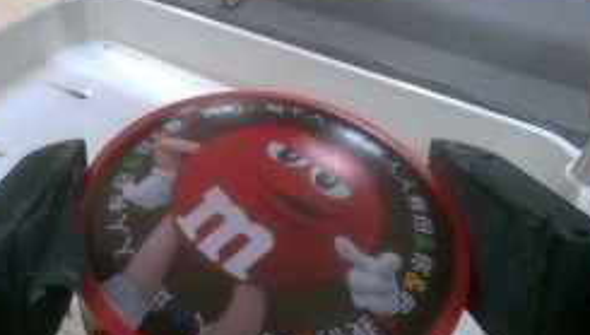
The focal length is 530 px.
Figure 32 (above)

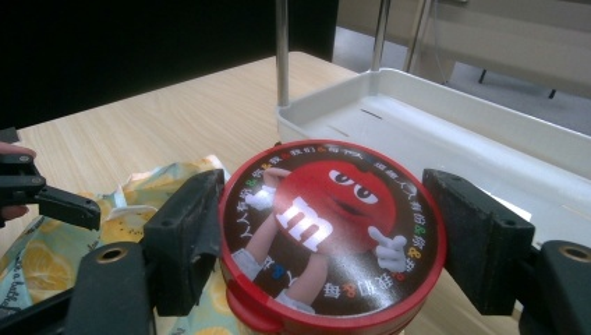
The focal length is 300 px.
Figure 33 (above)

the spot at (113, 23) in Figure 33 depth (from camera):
0.70 m
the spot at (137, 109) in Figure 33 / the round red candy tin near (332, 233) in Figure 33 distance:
0.48 m
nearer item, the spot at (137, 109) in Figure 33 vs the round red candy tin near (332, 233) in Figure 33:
the round red candy tin near (332, 233) in Figure 33
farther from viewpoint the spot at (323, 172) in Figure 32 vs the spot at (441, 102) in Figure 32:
the spot at (441, 102) in Figure 32
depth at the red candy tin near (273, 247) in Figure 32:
0.08 m
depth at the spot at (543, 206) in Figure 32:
0.08 m
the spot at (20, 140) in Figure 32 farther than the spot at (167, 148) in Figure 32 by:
0.18 m
